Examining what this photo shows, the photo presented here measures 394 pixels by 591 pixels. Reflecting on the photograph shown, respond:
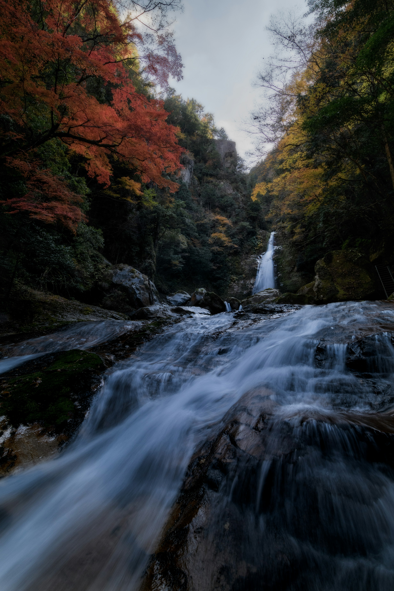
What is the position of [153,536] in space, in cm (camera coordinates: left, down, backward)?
(30, 166, -158)

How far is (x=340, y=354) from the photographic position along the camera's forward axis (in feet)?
10.6

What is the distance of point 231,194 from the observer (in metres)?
30.9

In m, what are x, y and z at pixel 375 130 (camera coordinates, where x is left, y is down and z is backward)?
(-6.43, -5.93, -8.26)

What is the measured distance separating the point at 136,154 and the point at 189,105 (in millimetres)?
34304

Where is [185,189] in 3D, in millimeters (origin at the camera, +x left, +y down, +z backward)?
(1175, -11189, -24172)

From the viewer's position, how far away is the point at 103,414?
301 centimetres

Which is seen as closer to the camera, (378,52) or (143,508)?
(143,508)

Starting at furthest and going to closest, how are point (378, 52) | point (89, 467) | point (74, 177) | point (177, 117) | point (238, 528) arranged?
1. point (177, 117)
2. point (74, 177)
3. point (378, 52)
4. point (89, 467)
5. point (238, 528)

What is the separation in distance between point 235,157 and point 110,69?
1416 inches

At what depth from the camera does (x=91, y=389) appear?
121 inches

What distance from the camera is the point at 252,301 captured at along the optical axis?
14273 mm

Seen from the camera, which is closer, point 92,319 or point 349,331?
point 349,331

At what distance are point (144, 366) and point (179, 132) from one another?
33.5 metres

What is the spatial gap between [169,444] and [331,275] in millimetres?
10253

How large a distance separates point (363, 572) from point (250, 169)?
1465 inches

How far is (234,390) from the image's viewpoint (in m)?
3.42

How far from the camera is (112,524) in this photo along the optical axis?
5.69 feet

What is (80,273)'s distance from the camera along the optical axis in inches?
375

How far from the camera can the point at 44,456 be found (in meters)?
2.29

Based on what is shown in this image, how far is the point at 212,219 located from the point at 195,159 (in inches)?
513

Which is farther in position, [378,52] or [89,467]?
[378,52]

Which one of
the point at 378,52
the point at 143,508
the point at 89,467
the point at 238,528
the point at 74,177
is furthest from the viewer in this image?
the point at 74,177
